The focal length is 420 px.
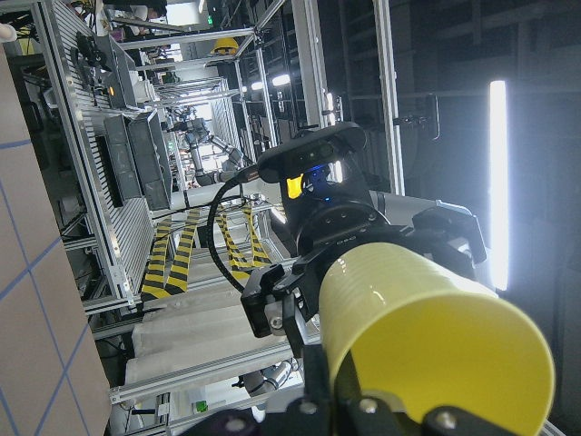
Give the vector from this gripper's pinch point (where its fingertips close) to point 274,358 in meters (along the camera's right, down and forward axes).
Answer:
(-0.069, 0.369, 1.134)

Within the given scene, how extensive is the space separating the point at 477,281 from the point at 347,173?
0.481 feet

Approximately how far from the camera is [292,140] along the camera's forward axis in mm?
324

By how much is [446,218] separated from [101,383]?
1145 millimetres

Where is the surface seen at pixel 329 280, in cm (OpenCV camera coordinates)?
(1.7, 2.8, 19.4)

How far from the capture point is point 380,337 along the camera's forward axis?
7.71 inches

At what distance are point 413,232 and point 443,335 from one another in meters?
0.08

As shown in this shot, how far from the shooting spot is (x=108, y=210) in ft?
5.43

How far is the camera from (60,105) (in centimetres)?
148.7

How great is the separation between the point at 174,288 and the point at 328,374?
70.70 inches

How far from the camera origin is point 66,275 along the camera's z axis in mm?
1040

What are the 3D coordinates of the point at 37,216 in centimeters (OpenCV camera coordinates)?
(-56.9, -0.7, 93.6)

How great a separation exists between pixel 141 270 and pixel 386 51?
152.2cm

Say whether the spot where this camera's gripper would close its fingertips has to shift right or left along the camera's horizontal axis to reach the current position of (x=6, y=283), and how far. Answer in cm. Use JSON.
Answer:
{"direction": "left", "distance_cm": 51.4}

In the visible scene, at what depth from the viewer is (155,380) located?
47.78 inches

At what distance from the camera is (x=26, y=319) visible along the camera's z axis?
2.574 feet

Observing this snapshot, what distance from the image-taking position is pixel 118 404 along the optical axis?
49.47 inches

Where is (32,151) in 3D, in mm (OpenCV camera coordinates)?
(-613, -161, 987)

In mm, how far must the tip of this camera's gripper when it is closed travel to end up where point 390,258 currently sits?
53

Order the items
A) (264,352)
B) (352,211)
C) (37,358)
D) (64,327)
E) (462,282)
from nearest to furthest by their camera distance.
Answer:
1. (462,282)
2. (352,211)
3. (37,358)
4. (64,327)
5. (264,352)

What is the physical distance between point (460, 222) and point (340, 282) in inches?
4.24

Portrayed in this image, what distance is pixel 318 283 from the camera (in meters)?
0.26

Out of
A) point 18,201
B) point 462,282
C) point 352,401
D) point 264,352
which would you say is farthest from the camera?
point 264,352

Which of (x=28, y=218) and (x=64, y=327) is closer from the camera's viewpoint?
(x=28, y=218)

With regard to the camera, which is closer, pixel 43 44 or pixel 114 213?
pixel 43 44

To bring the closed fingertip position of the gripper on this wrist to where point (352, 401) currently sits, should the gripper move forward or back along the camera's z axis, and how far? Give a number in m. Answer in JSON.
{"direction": "back", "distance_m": 0.043}
